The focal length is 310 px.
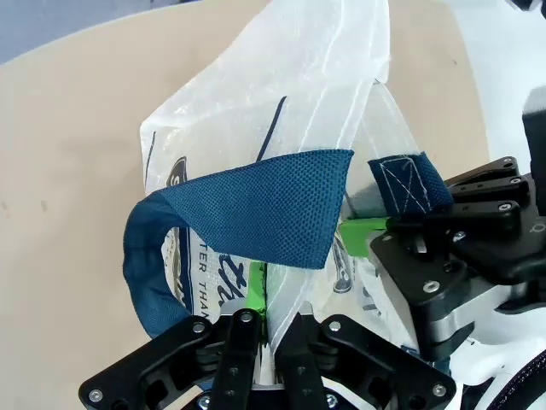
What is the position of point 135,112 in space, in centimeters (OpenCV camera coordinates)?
(-16.8, -12.6, 31.9)

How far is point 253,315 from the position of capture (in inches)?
4.24

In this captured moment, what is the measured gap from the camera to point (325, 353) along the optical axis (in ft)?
0.337

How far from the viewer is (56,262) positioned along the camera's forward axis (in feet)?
0.973

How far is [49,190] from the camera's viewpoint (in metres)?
0.288

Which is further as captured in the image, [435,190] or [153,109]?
[153,109]

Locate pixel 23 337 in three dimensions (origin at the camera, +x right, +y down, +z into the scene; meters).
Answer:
(-0.330, 0.151, 0.278)

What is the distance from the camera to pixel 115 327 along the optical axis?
33.0 cm

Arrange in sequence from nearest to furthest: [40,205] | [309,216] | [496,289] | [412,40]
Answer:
[496,289]
[309,216]
[40,205]
[412,40]

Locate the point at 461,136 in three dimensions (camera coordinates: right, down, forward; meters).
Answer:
(0.378, -0.174, 0.544)

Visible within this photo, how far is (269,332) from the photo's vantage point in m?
0.108

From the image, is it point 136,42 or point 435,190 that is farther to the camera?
point 136,42

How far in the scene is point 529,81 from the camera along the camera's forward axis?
499 millimetres

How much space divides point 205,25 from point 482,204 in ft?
1.262

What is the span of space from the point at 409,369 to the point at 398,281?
2.9 centimetres

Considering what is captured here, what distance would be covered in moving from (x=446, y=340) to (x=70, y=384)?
0.444 m

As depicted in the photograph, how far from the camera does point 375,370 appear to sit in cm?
8.9

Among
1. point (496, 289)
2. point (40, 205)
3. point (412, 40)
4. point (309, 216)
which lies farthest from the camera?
point (412, 40)

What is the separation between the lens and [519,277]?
0.065 meters

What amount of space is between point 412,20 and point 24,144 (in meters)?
0.669

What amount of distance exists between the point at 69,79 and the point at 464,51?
0.759 metres

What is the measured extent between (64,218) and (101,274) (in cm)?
8.0

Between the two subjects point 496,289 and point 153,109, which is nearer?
point 496,289
